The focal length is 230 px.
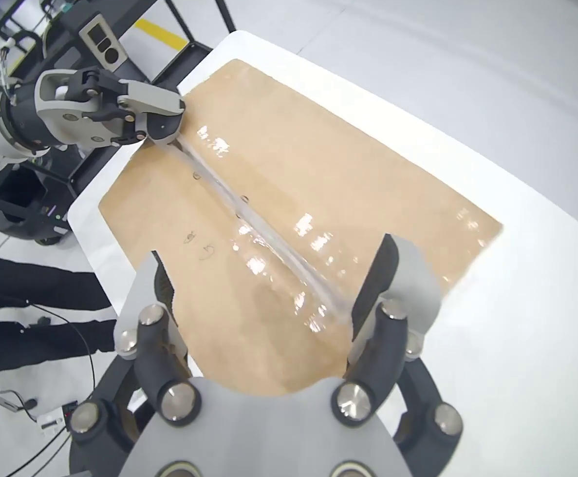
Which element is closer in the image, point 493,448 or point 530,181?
point 493,448

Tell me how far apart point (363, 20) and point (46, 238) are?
6.709 feet

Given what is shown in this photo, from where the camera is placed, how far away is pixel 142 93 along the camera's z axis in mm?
195

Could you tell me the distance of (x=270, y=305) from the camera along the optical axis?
0.177m

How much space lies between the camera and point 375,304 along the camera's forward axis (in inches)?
3.28

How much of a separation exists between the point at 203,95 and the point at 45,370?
1516 millimetres

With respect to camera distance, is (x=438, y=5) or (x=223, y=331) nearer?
(x=223, y=331)

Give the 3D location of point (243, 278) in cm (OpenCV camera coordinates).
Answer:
(-3.8, 3.4, 18.8)

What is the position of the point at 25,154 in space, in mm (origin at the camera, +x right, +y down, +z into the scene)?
(-263, -83, 201)

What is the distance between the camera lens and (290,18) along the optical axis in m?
1.256

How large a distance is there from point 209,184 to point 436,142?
0.335 metres

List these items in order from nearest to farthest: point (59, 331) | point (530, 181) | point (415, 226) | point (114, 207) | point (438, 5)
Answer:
point (415, 226) → point (114, 207) → point (59, 331) → point (530, 181) → point (438, 5)

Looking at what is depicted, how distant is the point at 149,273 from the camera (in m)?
0.092

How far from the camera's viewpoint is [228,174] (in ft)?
0.675

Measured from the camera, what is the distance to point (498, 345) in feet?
0.911

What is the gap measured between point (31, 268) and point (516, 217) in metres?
1.075

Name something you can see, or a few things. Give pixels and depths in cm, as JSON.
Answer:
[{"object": "closed brown cardboard box", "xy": [314, 167], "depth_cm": 19.7}]

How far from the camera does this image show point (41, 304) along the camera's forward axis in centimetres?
63.1
